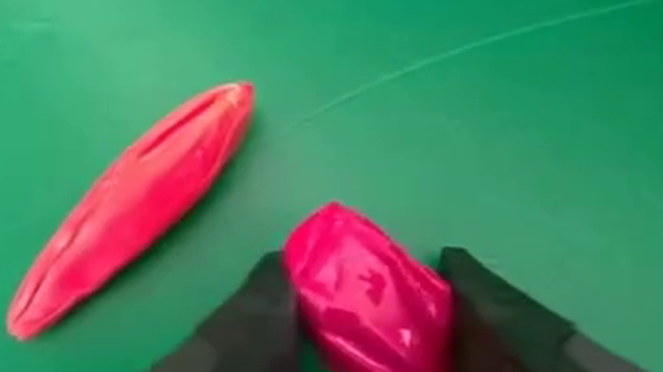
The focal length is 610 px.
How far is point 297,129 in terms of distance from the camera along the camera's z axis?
0.12 metres

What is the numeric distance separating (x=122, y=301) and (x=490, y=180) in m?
0.08

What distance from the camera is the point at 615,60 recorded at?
130 millimetres

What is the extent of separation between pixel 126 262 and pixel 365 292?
4.5 centimetres

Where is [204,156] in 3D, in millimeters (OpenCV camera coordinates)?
(-24, -6, 111)

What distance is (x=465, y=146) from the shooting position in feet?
0.41

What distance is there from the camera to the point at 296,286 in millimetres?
95

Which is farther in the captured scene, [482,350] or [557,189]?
[557,189]

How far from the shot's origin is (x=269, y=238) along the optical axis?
119 millimetres

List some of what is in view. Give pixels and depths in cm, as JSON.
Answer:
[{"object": "small red chilli", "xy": [368, 305], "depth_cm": 9.4}]

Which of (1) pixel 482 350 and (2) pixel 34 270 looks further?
(2) pixel 34 270

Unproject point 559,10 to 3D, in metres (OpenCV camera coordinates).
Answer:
(0.049, -0.038, 0.132)

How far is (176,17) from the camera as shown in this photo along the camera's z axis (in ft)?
0.43

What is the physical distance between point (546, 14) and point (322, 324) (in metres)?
0.08

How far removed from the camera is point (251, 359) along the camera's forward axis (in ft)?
0.22

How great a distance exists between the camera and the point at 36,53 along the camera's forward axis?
12.8 centimetres
